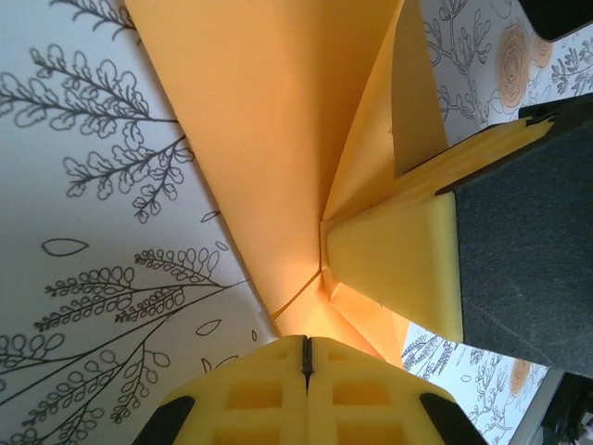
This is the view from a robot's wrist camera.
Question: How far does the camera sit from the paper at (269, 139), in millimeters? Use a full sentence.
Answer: The estimated depth of the paper at (269, 139) from the camera is 90mm.

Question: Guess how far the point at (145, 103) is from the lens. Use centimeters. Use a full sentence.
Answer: From where the picture was taken, the point at (145, 103) is about 7.1cm away.

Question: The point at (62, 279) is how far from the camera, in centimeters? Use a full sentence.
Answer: The distance between the lens and the point at (62, 279) is 6.7cm.

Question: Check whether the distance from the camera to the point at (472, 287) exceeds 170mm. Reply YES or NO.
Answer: NO.

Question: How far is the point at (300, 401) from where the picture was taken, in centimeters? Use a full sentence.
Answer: The estimated depth of the point at (300, 401) from the camera is 6.1cm.

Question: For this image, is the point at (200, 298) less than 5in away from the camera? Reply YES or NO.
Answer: YES.

